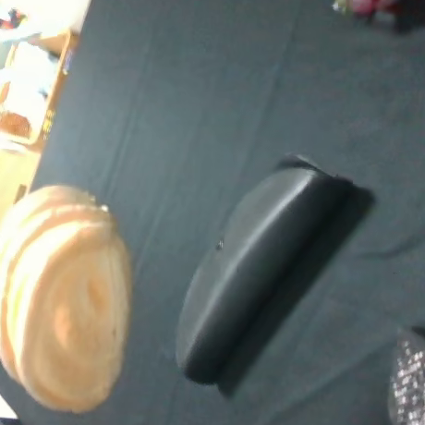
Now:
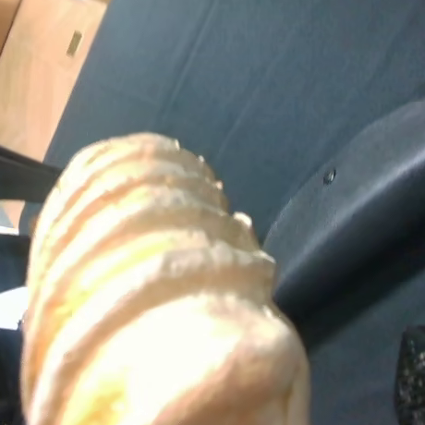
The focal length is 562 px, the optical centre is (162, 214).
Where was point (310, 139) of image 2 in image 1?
[209, 224]
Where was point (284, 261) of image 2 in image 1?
[196, 315]
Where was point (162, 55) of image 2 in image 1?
[91, 181]
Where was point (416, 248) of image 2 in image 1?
[289, 287]
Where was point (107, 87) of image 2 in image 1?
hidden
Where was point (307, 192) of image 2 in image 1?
[207, 260]
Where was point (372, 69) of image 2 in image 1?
[243, 166]
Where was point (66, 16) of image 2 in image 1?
[11, 172]
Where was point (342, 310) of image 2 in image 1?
[248, 349]
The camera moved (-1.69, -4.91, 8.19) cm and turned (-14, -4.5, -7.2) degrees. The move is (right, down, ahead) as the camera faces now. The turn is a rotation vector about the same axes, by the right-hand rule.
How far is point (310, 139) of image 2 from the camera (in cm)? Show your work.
Match in image 1: (209, 224)
Lens distortion: small
With the camera's turn undone = (209, 224) rotated by (14, 4.5, 7.2) degrees = (263, 93)
Shift in x = 263 − 310 = -47 px
Pixels from centre = 263 − 162 = 101 px
Depth = (focal length × move right − pixels from centre × move ahead) / shift = (562 × (-1.69) − 101 × 8.19) / (-47) = (-949.78 − 827.19) / (-47) = -1776.97 / (-47) = 37.8 cm
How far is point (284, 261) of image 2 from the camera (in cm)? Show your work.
Match in image 1: (196, 315)
Lens distortion: small
With the camera's turn undone = (196, 315) rotated by (14, 4.5, 7.2) degrees = (236, 183)
Shift in y = 183 − 261 = -78 px
Pixels from centre = 183 − 214 = -31 px
Depth = (focal length × move down − pixels from centre × move ahead) / shift = (562 × (-4.91) − (-31) × 8.19) / (-78) = (-2759.42 − (-253.89)) / (-78) = -2505.53 / (-78) = 32.1 cm
